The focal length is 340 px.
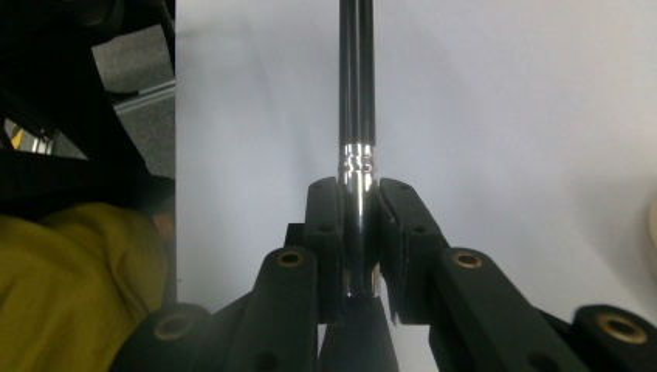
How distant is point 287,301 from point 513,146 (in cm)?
22.9

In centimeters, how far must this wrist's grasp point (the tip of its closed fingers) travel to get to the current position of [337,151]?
14.5

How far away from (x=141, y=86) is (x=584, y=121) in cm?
155.4

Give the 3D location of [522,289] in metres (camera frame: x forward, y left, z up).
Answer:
(0.189, -0.110, -0.059)

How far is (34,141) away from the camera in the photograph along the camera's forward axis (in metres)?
1.355

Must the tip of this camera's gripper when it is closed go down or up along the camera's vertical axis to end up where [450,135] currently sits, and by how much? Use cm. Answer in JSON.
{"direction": "up", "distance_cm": 4.3}

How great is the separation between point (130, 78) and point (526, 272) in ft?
5.431

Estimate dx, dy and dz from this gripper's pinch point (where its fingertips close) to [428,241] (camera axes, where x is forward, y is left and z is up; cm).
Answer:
(-4.1, -1.3, -0.5)

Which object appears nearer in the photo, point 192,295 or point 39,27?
point 192,295

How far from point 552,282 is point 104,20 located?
1.334 ft

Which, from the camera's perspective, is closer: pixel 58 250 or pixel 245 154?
pixel 245 154

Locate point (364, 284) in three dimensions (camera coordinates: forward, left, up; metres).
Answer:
(0.089, -0.010, -0.026)

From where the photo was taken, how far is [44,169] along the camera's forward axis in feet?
1.071

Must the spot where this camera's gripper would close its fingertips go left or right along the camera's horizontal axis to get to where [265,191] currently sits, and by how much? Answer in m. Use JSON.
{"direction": "left", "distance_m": 0.054}

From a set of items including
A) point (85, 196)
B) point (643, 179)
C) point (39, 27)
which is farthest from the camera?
point (85, 196)

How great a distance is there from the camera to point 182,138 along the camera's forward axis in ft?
0.929

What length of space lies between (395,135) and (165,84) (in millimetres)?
1377

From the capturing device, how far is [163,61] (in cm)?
145.5

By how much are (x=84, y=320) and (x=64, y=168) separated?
0.556ft

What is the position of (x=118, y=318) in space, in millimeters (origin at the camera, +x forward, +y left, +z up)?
(274, 172, -110)

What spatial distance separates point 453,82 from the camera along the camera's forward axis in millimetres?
270

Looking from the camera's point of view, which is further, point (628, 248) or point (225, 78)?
point (225, 78)

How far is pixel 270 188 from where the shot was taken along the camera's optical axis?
246mm

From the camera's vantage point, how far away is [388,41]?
0.305 metres

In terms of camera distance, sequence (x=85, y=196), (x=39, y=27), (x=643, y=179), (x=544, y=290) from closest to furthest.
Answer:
(x=544, y=290), (x=643, y=179), (x=39, y=27), (x=85, y=196)

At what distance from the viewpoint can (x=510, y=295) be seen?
5.7 cm

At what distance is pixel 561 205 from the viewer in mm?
210
